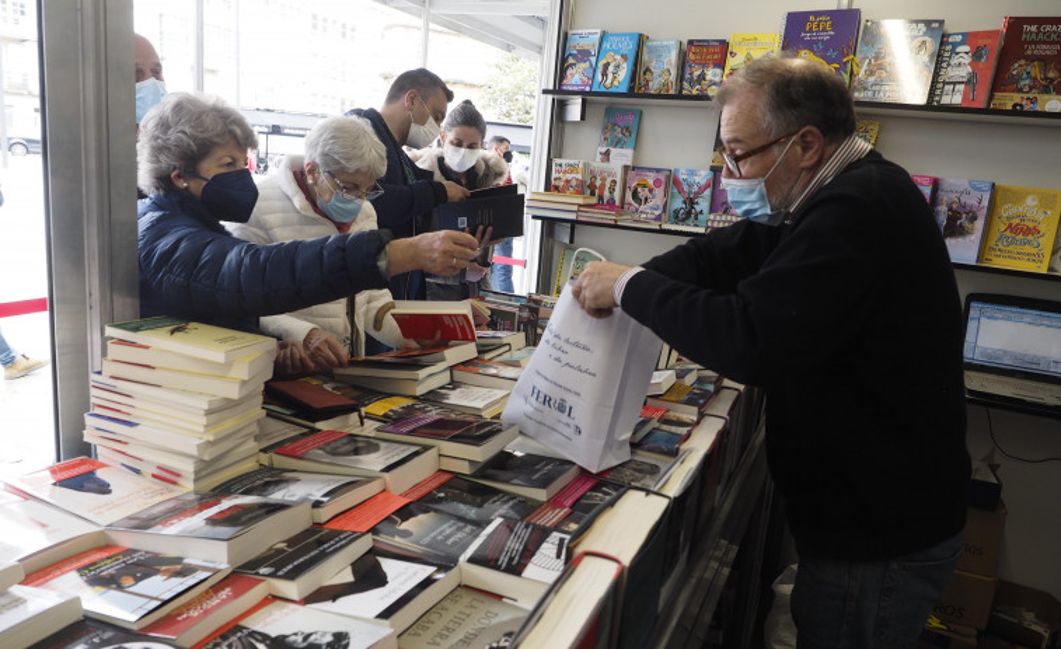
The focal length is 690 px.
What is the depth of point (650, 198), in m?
3.469
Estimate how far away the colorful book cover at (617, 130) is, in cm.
353.9
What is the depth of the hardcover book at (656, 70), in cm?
333.8
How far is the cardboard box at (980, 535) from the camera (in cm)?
291.6
